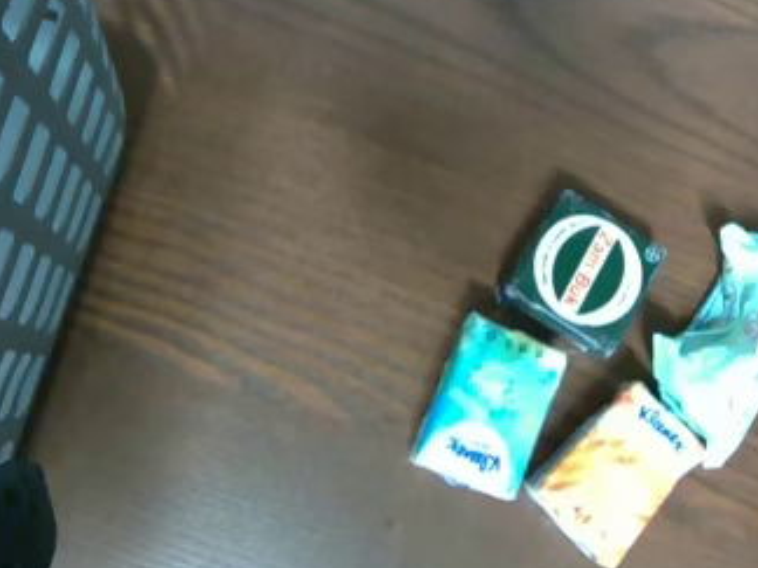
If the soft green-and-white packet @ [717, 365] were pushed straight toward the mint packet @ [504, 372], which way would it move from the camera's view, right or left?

left

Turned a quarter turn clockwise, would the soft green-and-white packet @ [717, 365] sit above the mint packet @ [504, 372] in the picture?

no

